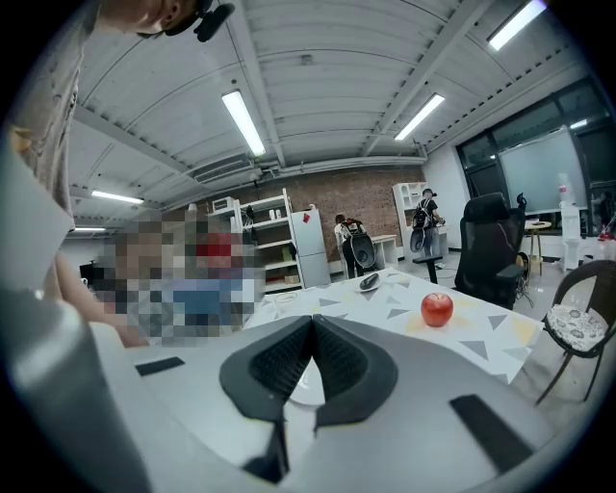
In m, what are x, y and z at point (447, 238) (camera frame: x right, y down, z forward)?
(3.220, -0.155, 2.755)

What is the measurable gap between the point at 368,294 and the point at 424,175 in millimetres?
4660

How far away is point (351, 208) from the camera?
131.77 inches

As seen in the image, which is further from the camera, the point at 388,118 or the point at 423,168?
the point at 423,168

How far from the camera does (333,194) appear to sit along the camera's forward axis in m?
3.326

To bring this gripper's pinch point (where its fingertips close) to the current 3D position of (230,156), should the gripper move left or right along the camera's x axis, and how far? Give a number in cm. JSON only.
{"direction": "left", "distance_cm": 144.8}

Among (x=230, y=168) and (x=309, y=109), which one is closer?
(x=309, y=109)

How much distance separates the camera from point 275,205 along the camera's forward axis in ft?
9.722

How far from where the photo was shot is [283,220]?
2.645 m

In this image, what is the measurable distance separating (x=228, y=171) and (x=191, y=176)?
2.836ft

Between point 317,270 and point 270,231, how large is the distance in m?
1.319

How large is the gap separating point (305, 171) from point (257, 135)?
1.546 metres

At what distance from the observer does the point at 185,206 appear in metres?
3.118

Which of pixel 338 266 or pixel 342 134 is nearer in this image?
pixel 342 134

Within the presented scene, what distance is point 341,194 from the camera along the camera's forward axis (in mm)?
3332

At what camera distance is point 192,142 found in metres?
1.680

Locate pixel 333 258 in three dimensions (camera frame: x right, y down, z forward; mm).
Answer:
(491, 323, 3379)

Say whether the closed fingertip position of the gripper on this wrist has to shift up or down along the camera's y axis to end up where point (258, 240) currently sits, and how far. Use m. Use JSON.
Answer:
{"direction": "up", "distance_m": 0.152}

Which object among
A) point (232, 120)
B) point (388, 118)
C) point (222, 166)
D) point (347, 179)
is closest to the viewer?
point (232, 120)

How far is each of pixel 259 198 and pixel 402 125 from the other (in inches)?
138.42

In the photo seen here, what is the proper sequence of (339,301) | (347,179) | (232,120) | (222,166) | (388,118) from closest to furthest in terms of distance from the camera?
(339,301)
(232,120)
(388,118)
(222,166)
(347,179)

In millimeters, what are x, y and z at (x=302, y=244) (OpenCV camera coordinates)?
(-186, -13, 2730)

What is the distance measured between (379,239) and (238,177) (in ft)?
10.794

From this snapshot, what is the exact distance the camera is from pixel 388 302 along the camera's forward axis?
17.24 inches

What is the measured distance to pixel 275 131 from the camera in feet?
6.136

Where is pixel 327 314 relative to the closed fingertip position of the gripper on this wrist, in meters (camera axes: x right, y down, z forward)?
(0.057, 0.179, 0.350)

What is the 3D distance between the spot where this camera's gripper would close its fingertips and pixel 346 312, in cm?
39.8
